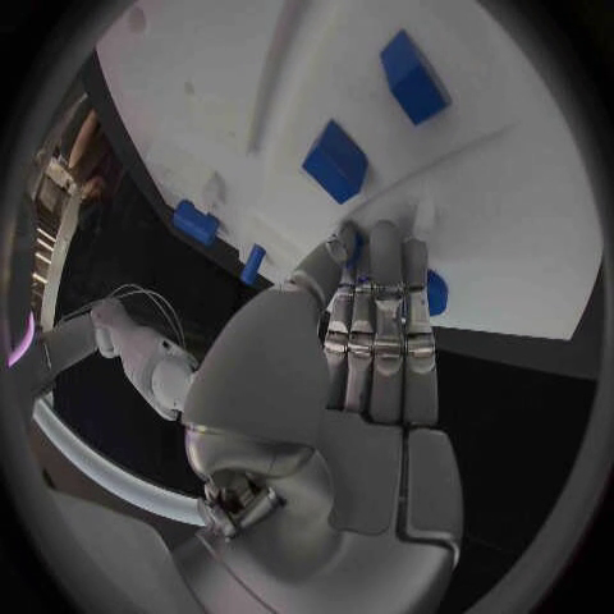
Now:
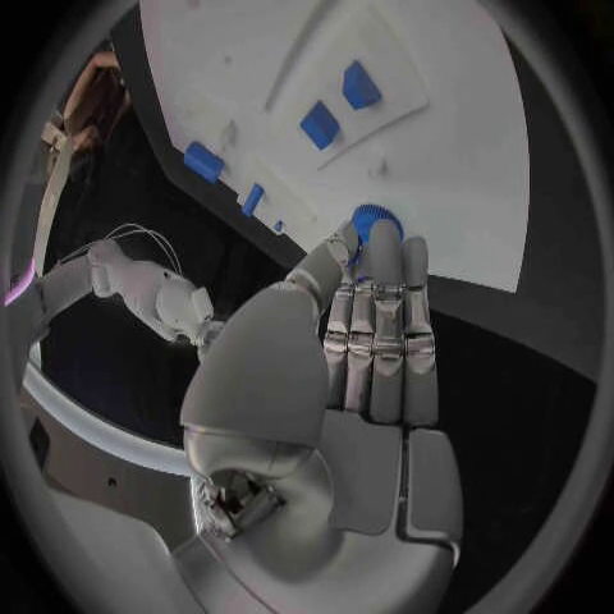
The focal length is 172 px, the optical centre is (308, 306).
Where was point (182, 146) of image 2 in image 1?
[173, 204]
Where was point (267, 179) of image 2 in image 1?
[270, 239]
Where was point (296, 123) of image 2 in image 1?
[296, 164]
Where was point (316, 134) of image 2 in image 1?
[330, 176]
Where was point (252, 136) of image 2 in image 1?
[243, 188]
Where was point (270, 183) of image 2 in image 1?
[273, 243]
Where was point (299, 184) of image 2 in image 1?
[309, 243]
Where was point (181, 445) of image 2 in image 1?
[196, 495]
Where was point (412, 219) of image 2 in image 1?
[462, 279]
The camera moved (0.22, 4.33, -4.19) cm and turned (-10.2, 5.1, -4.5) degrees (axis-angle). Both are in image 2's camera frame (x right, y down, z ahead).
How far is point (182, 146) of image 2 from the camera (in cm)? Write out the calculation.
Same point in image 1: (173, 204)
Lens distortion: too large to triangulate
Depth by eye: about 21.0 cm
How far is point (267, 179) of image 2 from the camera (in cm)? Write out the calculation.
Same point in image 1: (270, 239)
Lens distortion: too large to triangulate
Depth by eye: about 20.8 cm
